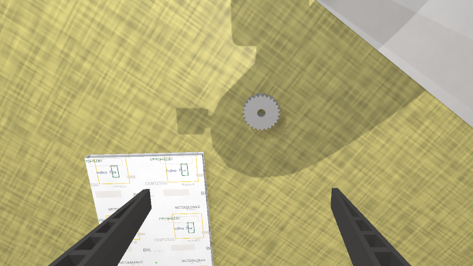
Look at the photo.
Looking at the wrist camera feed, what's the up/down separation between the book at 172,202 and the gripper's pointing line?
down: 13.1 centimeters
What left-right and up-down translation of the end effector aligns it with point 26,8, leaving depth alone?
left: 25.2 centimeters; up: 11.5 centimeters
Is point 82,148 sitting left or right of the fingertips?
left
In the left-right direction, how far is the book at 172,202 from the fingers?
left: 10.9 centimeters
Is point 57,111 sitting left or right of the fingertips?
left
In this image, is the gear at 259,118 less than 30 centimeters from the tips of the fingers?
yes
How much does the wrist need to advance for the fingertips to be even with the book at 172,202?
19.5 centimeters
